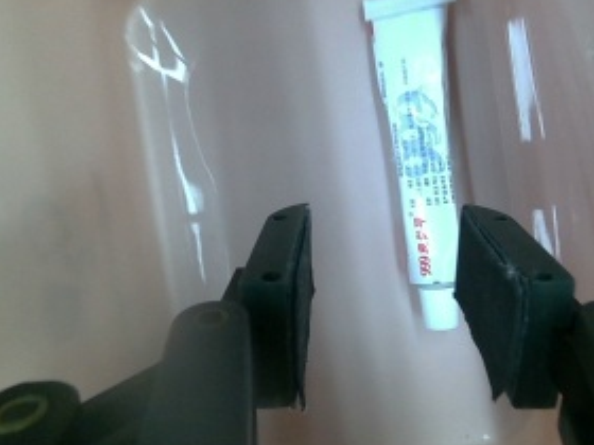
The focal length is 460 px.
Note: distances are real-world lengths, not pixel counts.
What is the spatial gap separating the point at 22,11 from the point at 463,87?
0.185 m

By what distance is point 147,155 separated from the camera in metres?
0.195

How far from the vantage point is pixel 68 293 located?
207mm

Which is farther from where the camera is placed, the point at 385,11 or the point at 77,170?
the point at 77,170

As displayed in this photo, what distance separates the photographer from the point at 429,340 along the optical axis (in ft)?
0.602

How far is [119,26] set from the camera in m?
0.197

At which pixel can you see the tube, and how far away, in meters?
(416, 170), 0.169 meters

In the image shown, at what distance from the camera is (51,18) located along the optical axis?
201 mm

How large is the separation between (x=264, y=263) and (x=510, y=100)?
0.138 meters

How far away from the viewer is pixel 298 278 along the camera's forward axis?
8.3cm

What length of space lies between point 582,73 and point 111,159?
193mm

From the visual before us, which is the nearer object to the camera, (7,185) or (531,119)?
(531,119)

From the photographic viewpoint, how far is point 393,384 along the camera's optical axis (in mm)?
187

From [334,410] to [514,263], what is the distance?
138 mm

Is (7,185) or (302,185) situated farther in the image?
(7,185)

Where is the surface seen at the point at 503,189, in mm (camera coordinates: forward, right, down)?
(175, 82, -13)

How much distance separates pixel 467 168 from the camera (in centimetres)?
17.6

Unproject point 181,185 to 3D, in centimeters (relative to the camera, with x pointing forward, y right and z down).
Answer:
(19.4, -4.7, -1.5)
